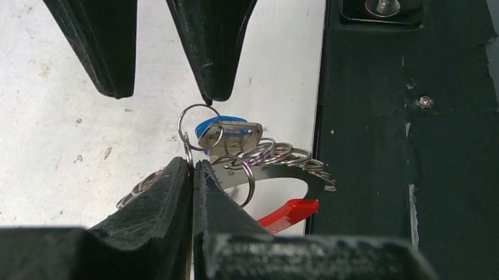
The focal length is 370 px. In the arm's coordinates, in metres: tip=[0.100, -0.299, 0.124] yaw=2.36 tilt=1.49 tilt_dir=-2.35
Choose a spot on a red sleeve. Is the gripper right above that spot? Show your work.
Red sleeve: pixel (288, 212)
Where the gripper would land: (216, 245)
Gap right in the image ≈ 0.043 m
Gap up in the image ≈ -0.001 m
Image right, in the arm's axes = (cos(yaw), sin(yaw)) = (cos(2.36), sin(2.36)) = (-0.710, 0.704)
Image up, in the arm's axes = (-sin(yaw), cos(yaw)) = (-0.704, -0.710)
Move = gap right · image right + gap up · image up = 0.043 · (-0.710, 0.704) + (-0.001) · (-0.704, -0.710) = (-0.030, 0.031) m
Goal = tip + move = (0.100, -0.299) + (-0.030, 0.031) = (0.070, -0.268) m
Distance to move = √((-0.030)² + 0.031²) = 0.043 m
Lined up (within 0.02 m)? 0.043 ≥ 0.02, so no
